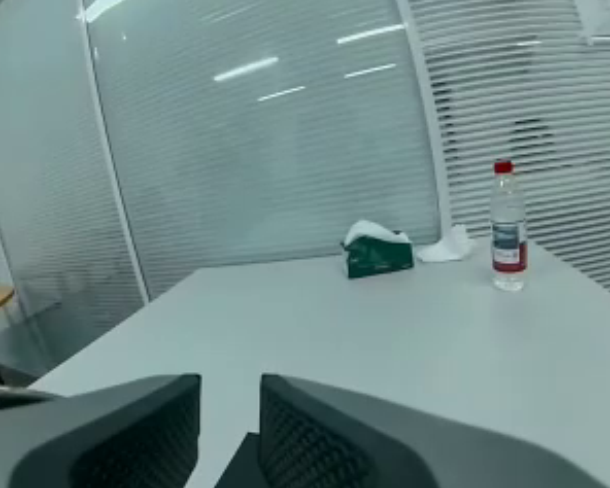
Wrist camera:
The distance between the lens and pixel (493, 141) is 78.1 cm.
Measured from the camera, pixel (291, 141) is 87.2 cm away.
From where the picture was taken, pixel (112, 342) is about 55.7 cm away.
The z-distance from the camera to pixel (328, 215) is 91.7 cm.
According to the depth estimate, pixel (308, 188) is 90.5 cm from the camera.
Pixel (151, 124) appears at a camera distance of 92.0 cm.
